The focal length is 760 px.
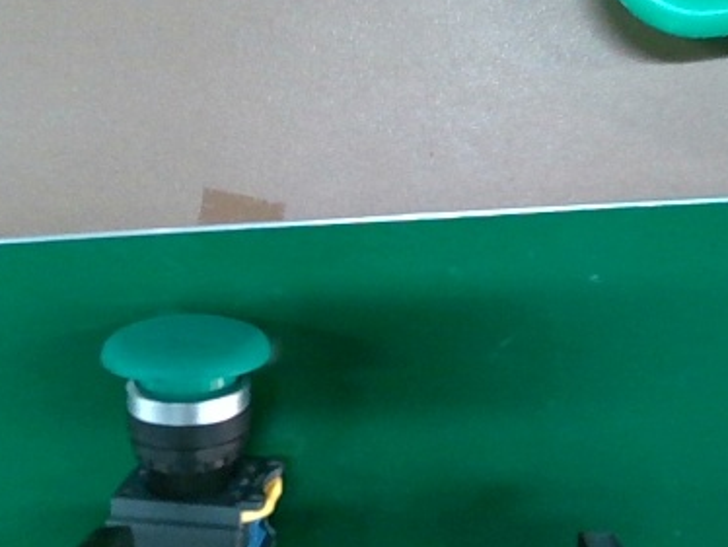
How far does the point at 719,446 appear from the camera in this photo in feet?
0.611

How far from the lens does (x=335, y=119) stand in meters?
0.263

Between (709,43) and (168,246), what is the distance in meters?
0.187

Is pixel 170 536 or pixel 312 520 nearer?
pixel 170 536

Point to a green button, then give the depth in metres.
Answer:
[189,433], 0.173 metres

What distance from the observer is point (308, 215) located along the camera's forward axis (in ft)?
0.876

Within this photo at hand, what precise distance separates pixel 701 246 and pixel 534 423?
0.061 m

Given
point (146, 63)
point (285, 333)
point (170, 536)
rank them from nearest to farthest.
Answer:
point (170, 536) < point (285, 333) < point (146, 63)

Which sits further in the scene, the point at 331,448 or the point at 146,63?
the point at 146,63

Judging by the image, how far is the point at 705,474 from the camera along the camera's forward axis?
187 mm

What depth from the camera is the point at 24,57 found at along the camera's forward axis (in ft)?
0.894

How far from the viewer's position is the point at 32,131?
0.275 meters

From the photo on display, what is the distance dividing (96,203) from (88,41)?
5.6cm

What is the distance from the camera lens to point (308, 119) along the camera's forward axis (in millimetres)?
264

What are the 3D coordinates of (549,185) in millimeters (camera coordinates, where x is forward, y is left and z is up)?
(256, -64, 30)

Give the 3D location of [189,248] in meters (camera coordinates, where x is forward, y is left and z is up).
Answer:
(0.196, 0.044, 0.006)

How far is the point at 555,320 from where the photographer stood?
0.616 ft

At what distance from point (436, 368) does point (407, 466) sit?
1.06 inches
